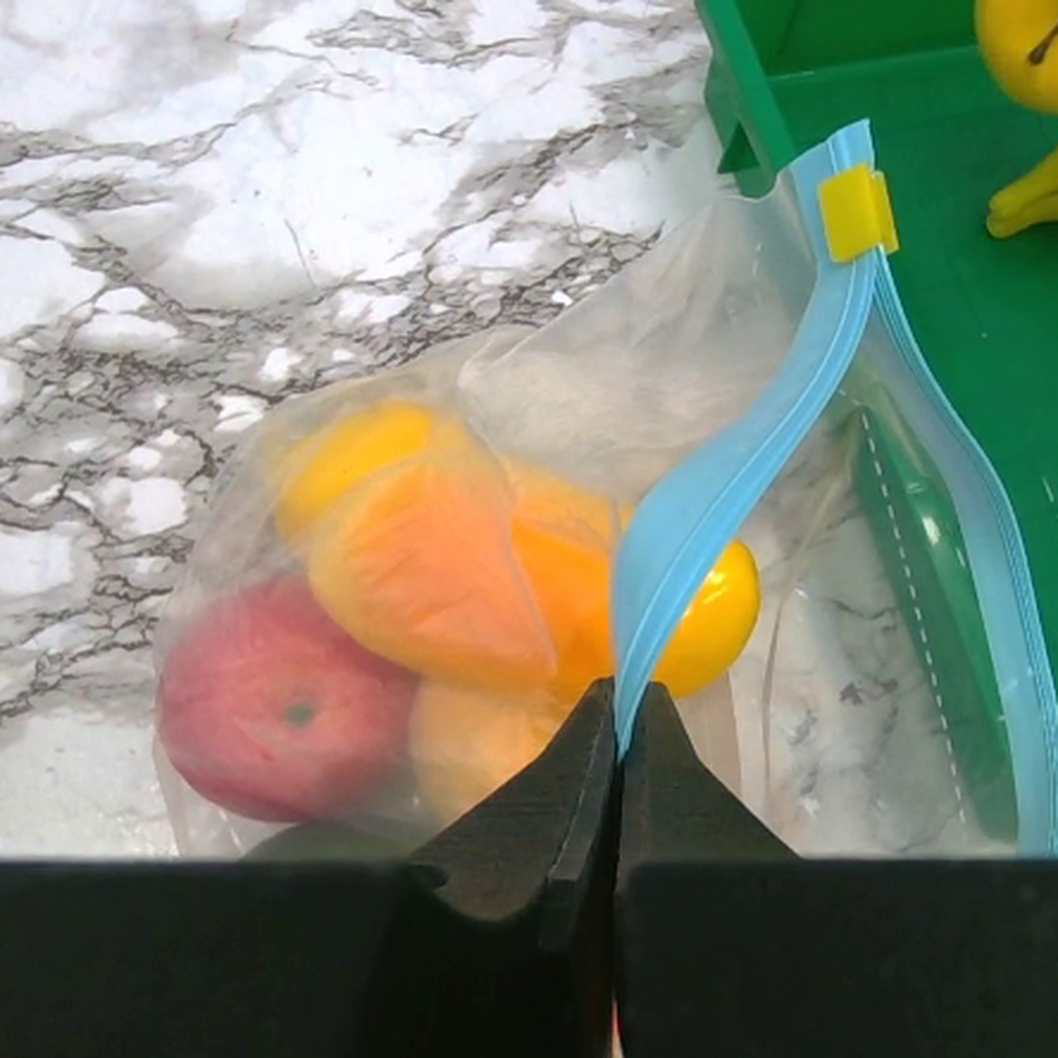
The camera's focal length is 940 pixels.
1. I'm about to grab the red fruit near (x=279, y=720). How wide is it?
7.2 cm.
2. What's the camera's distance to the red fruit near (x=279, y=720)?
25.9 cm.
